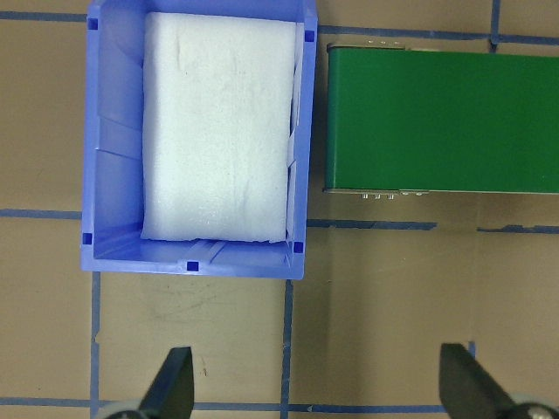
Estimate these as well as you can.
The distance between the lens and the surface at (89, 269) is 37.4 cm.
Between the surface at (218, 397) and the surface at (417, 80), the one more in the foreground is the surface at (417, 80).
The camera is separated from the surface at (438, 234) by 52.1 cm.
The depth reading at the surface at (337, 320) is 53.2 cm.
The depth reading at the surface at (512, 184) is 45.8 cm.
